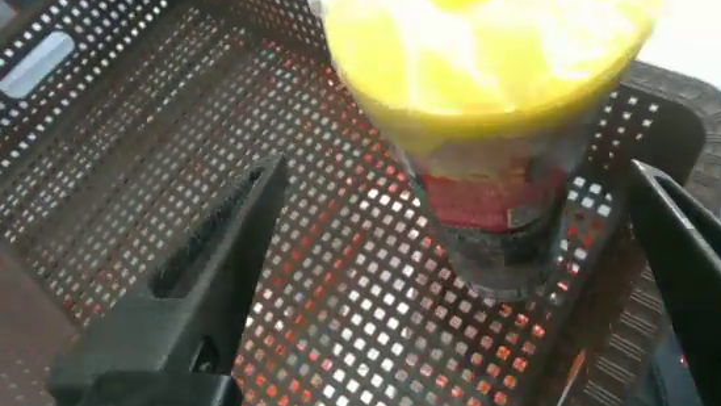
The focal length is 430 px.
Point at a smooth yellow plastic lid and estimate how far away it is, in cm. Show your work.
Pixel: (480, 40)
Edge pixels: (330, 46), (640, 46)
Apparent size = 640 - 330 = 310 px
True size: about 5.7 cm
Distance from the camera = focal length * true size / apparent size = 430 * 5.7 / 310 = 7.9 cm
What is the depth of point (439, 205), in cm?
11.8
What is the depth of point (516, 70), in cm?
7.4
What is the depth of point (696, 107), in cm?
20.2
